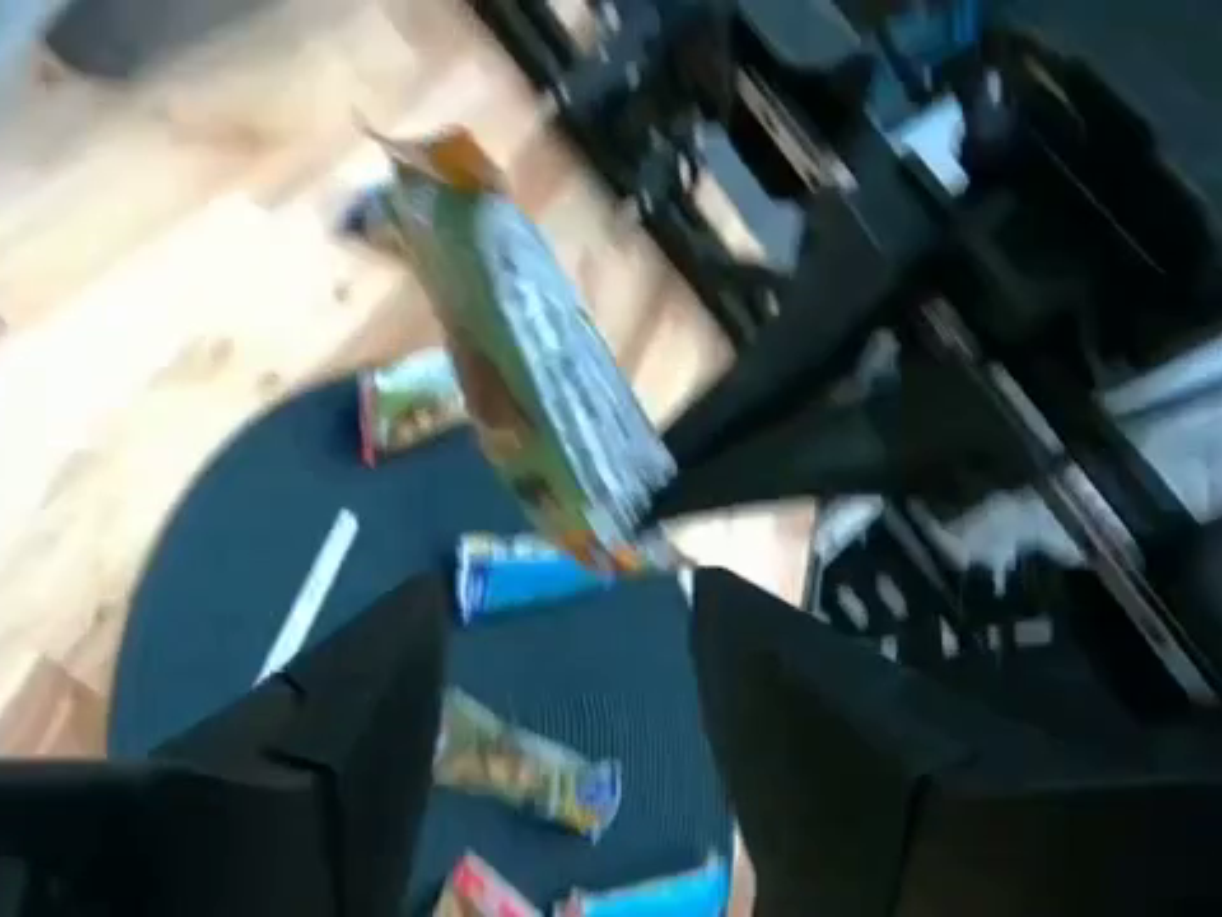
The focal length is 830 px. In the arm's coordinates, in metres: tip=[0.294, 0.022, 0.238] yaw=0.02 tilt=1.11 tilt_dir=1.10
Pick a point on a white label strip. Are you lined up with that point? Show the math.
White label strip: pixel (337, 543)
Where the gripper would land if lowered straight down: (7, 822)
Offset right in the image ≈ 0.102 m
Offset up in the image ≈ 0.131 m
Image right, in the arm's axes = (cos(yaw), sin(yaw)) = (cos(0.02), sin(0.02)) = (1.000, 0.020)
Image up, in the arm's axes = (-sin(yaw), cos(yaw)) = (-0.020, 1.000)
Move = offset right · image right + offset up · image up = 0.102 · (1.000, 0.020) + 0.131 · (-0.020, 1.000) = (0.099, 0.133) m
New position = tip + move = (0.294, 0.022) + (0.099, 0.133) = (0.393, 0.155) m
Length of the move = √(0.099² + 0.133²) = 0.166 m
Lined up (within 0.02 m)? 0.166 ≥ 0.02, so no
